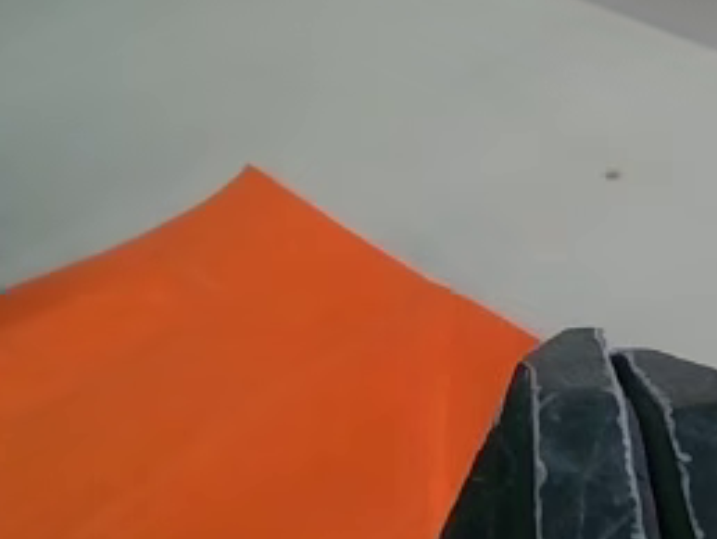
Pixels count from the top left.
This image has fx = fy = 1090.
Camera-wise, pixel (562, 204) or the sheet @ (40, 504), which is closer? The sheet @ (40, 504)
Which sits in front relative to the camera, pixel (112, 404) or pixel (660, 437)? Pixel (660, 437)
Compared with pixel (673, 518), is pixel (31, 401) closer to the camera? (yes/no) No
